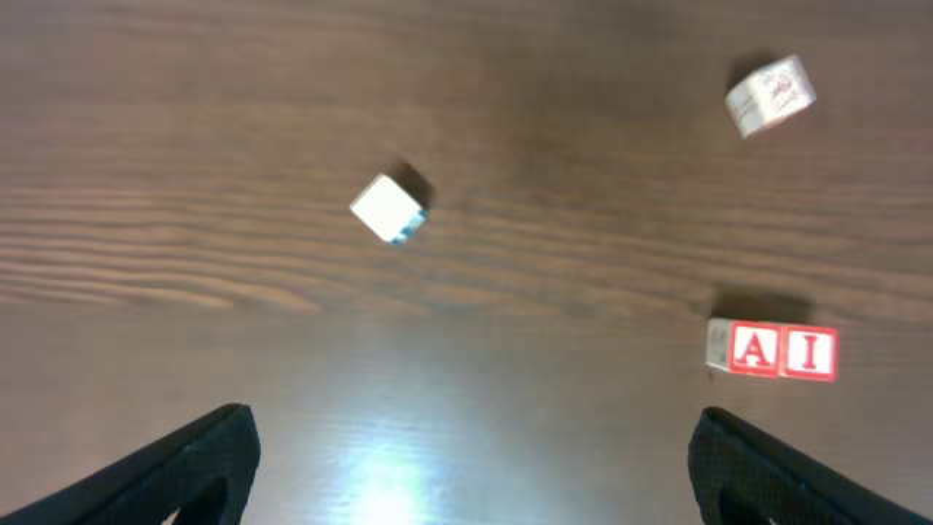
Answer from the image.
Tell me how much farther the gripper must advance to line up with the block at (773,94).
9 in.
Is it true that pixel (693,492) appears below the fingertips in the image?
Yes.
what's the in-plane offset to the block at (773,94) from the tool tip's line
Right by 7 in, up by 2 in.
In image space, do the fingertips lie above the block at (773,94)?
No.
